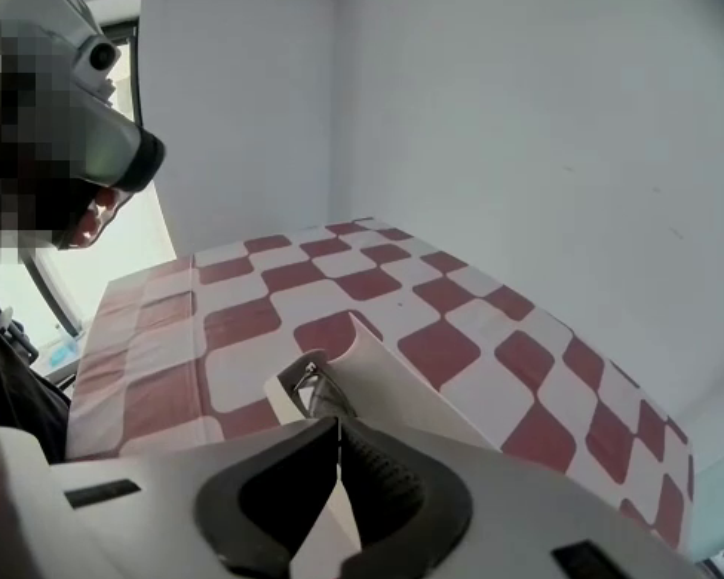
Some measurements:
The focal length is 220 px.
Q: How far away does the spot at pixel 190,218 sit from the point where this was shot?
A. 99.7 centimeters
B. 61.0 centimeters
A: A. 99.7 centimeters
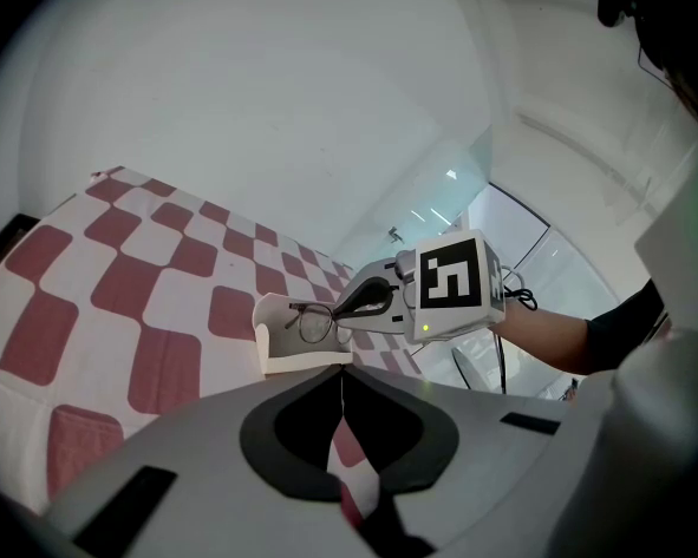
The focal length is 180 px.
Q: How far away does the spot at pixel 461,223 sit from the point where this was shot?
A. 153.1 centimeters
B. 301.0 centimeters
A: B. 301.0 centimeters
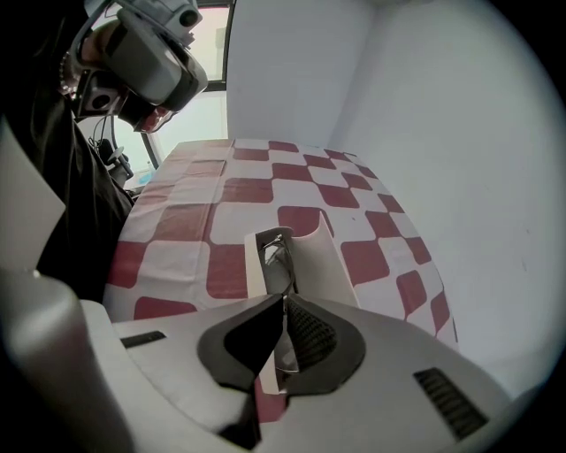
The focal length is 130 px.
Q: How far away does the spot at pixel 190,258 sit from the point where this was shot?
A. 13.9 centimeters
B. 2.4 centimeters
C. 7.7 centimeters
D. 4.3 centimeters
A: A. 13.9 centimeters
